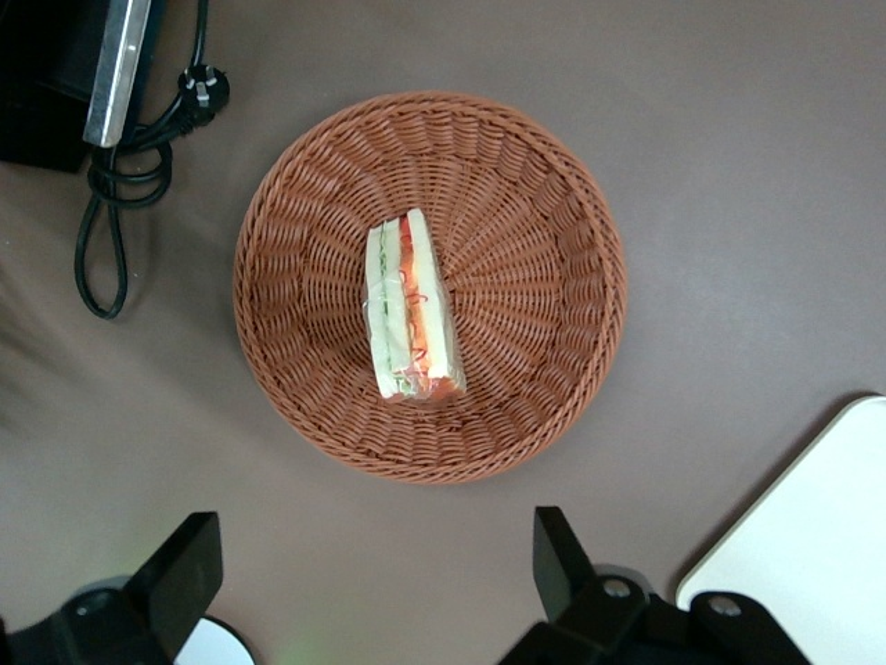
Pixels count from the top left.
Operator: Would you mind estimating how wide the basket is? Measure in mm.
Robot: The physical width of the basket comes out to 291 mm.
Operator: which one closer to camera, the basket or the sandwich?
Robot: Weighing the basket against the sandwich for camera distance, the nearer is the sandwich.
